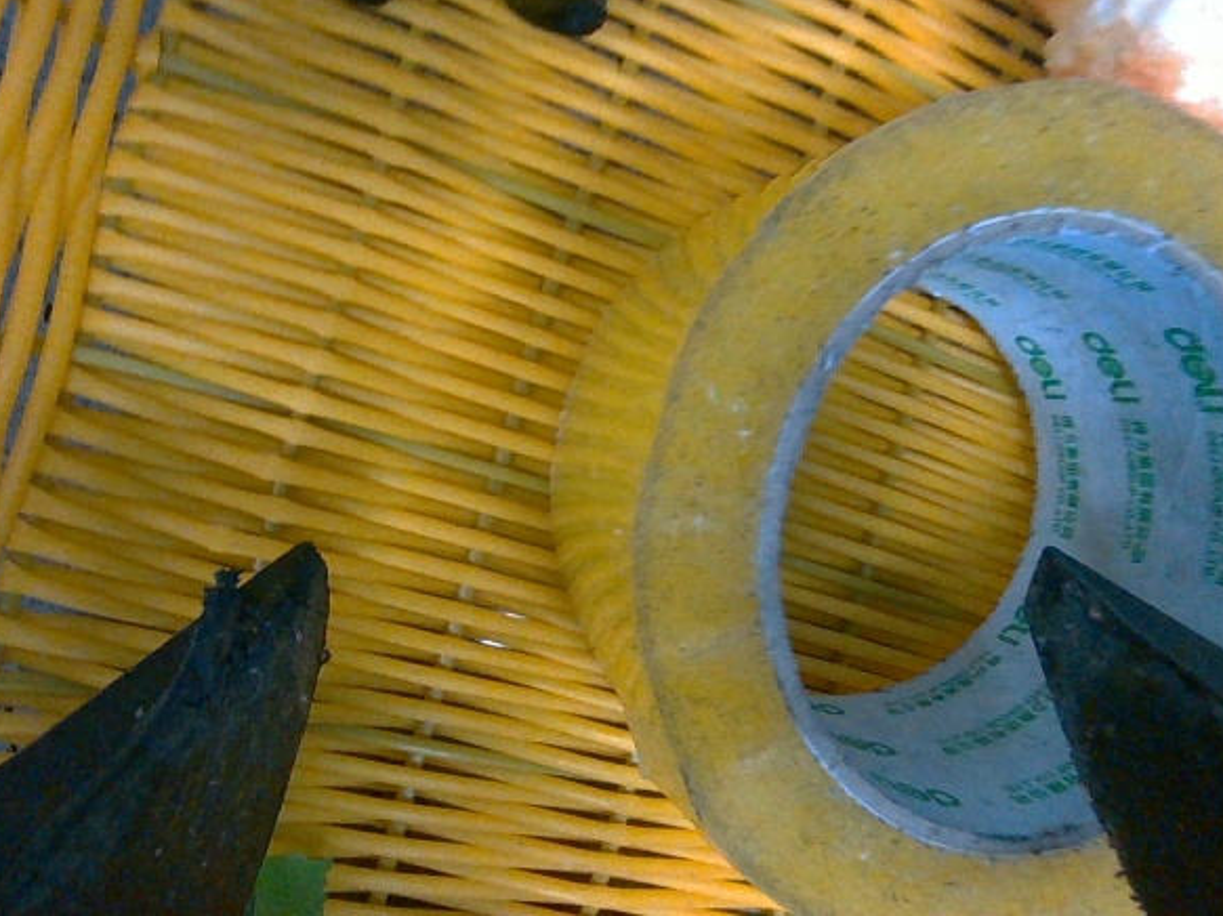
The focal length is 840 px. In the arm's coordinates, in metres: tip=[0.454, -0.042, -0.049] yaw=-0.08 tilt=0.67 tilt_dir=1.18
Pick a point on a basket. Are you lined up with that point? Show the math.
Basket: at (278, 253)
Spot straight below the gripper: (676, 576)
Offset right in the picture ≈ -0.052 m
Offset up in the picture ≈ 0.044 m
Picture right, in the arm's axes = (cos(yaw), sin(yaw)) = (cos(-0.08), sin(-0.08)) = (0.997, -0.080)
Picture up, in the arm's axes = (-sin(yaw), cos(yaw)) = (0.080, 0.997)
Move = offset right · picture right + offset up · picture up = -0.052 · (0.997, -0.080) + 0.044 · (0.080, 0.997) = (-0.048, 0.048) m
Goal = tip + move = (0.454, -0.042) + (-0.048, 0.048) = (0.406, 0.006) m
Length of the move = √((-0.048)² + 0.048²) = 0.068 m
Lined up (within 0.02 m)? 0.068 ≥ 0.02, so no
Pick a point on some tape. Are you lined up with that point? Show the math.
Tape: at (1076, 213)
Spot straight below the gripper: (676, 576)
Offset right in the picture ≈ 0.045 m
Offset up in the picture ≈ 0.044 m
Picture right, in the arm's axes = (cos(yaw), sin(yaw)) = (cos(-0.08), sin(-0.08)) = (0.997, -0.080)
Picture up, in the arm's axes = (-sin(yaw), cos(yaw)) = (0.080, 0.997)
Move = offset right · picture right + offset up · picture up = 0.045 · (0.997, -0.080) + 0.044 · (0.080, 0.997) = (0.048, 0.040) m
Goal = tip + move = (0.454, -0.042) + (0.048, 0.040) = (0.502, -0.002) m
Length of the move = √(0.048² + 0.040²) = 0.062 m
Lined up (within 0.02 m)? 0.062 ≥ 0.02, so no
